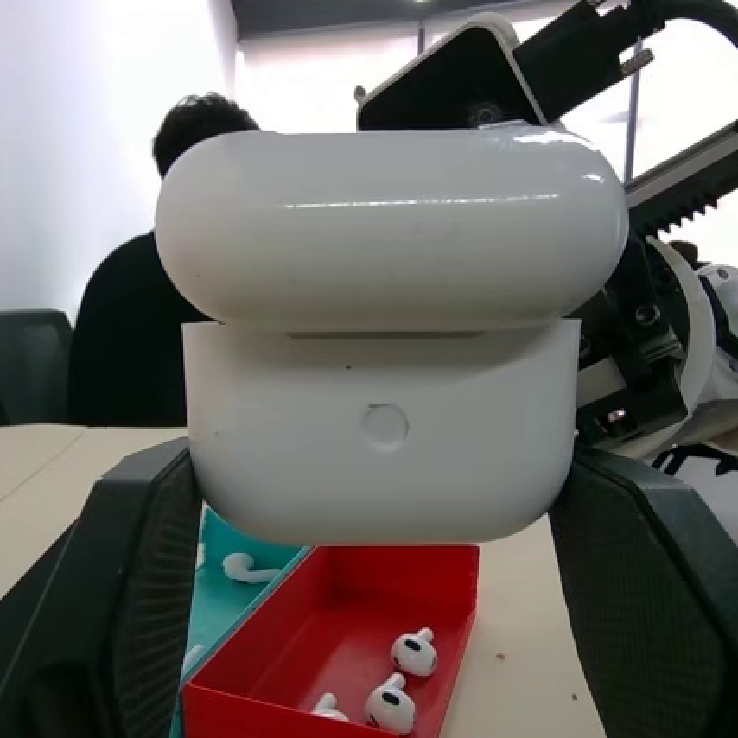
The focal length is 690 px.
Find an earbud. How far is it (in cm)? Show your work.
Position in the image: (415, 655)
Edges: (391, 652), (436, 652)
Size in the image = 436 − 391 = 45 px
Physical size ≈ 2.0 cm
Depth = focal length × physical size ÷ size in the image = 690 × 2.0 ÷ 45 = 30.7 cm
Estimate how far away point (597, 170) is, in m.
0.074
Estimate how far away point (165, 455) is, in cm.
9.1
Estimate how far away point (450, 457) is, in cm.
8.5
